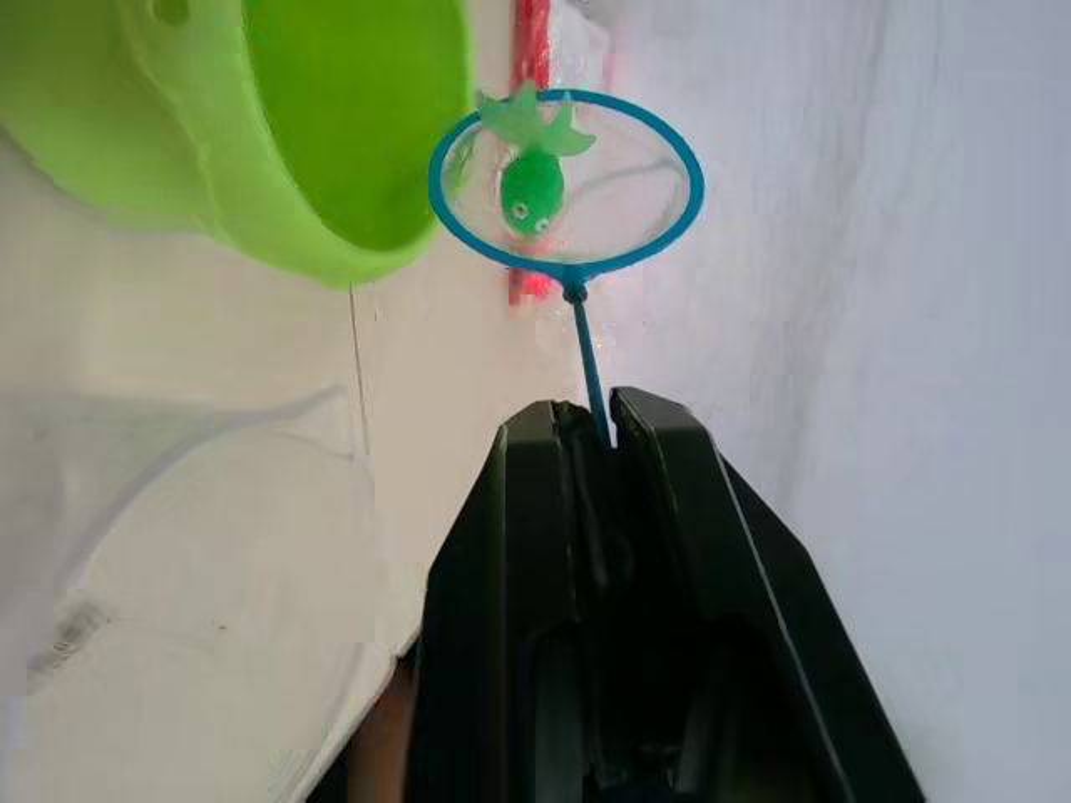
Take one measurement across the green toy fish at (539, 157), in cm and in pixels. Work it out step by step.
Physical size ≈ 2.4 cm
Edge pixels: (505, 165), (590, 146)
Size in the image = √((590 − 505)² + (165 − 146)²) = 87 px
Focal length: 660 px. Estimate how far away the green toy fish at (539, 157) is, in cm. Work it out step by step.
Distance = focal length × physical size ÷ size in the image = 660 × 2.4 ÷ 87 = 18.2 cm
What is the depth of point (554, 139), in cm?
17.5
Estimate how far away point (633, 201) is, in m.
0.19
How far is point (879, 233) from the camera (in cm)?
61.7
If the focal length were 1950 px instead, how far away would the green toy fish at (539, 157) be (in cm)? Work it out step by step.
Distance = focal length × physical size ÷ size in the image = 1950 × 2.4 ÷ 87 = 53.8 cm
